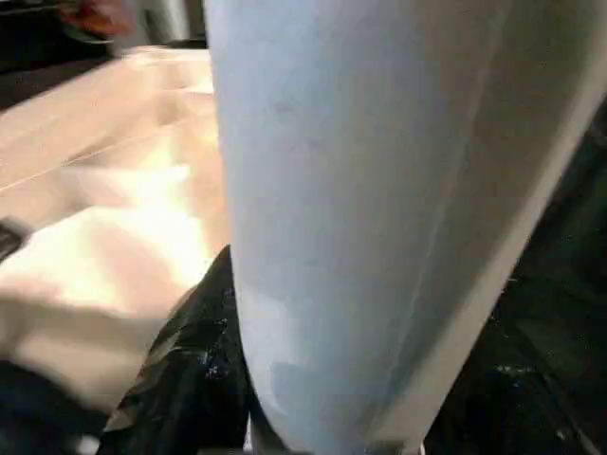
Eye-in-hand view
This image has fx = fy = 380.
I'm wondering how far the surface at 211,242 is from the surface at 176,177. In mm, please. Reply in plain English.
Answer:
My estimate is 69 mm.
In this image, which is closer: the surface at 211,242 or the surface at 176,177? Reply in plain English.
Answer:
The surface at 211,242 is closer.
